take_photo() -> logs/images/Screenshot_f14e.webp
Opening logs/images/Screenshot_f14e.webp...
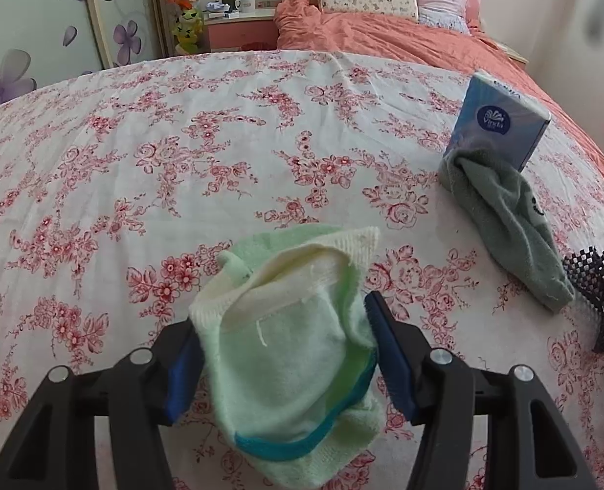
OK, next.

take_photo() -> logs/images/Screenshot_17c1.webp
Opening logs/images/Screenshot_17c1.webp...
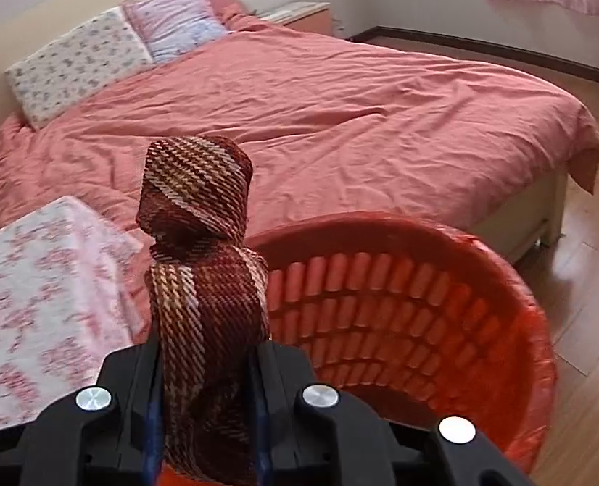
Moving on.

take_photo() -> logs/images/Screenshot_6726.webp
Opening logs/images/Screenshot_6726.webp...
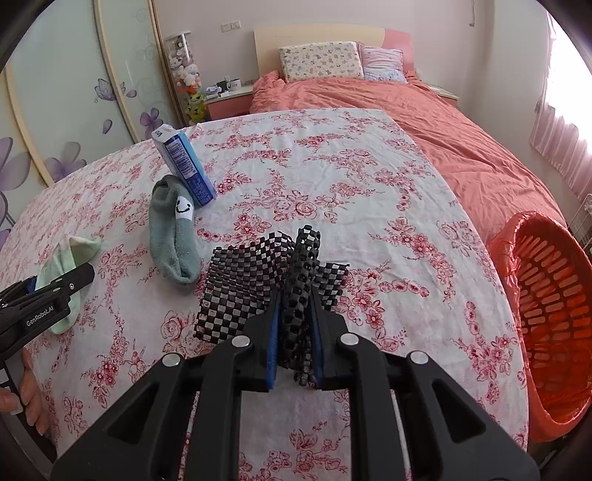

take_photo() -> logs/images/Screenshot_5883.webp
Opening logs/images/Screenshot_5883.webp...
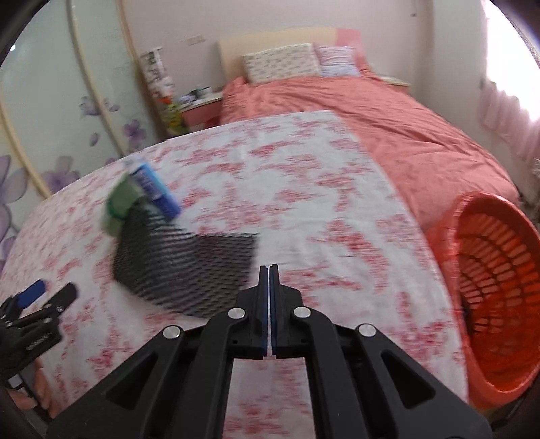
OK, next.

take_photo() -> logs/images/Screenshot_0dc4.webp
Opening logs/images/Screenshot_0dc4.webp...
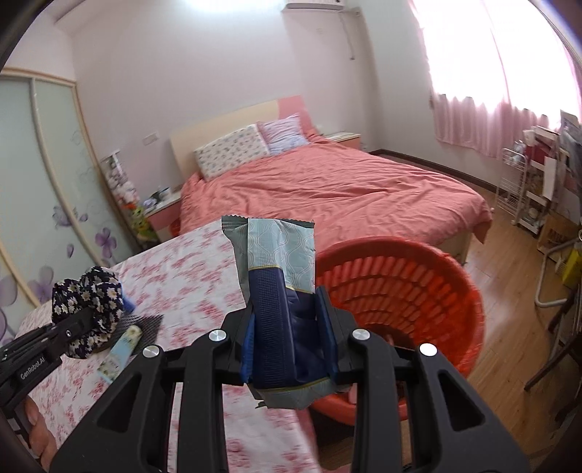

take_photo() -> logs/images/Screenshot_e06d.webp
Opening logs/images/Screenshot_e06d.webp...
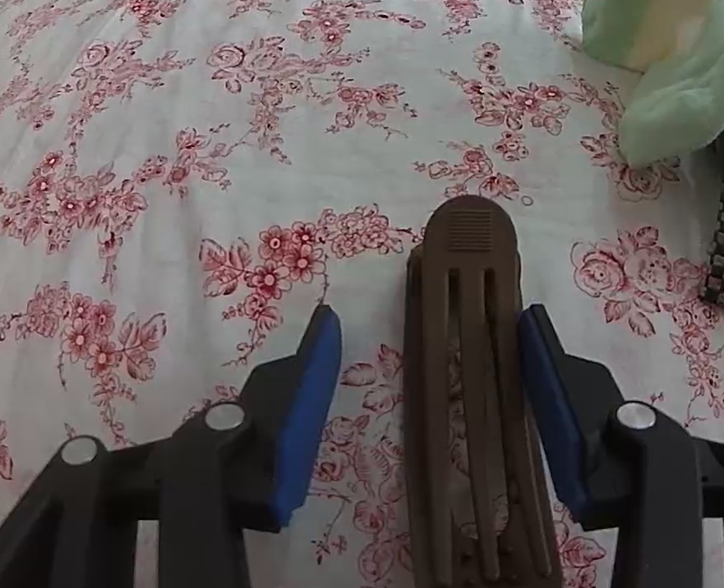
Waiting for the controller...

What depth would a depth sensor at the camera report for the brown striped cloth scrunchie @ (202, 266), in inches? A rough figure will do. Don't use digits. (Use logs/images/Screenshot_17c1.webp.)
four inches

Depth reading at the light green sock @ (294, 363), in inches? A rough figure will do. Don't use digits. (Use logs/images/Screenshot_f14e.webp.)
four inches

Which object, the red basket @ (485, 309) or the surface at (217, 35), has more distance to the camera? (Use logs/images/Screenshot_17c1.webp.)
the surface at (217, 35)

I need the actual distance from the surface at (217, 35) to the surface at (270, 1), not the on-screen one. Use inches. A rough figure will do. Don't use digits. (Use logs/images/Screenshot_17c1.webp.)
twenty-six inches

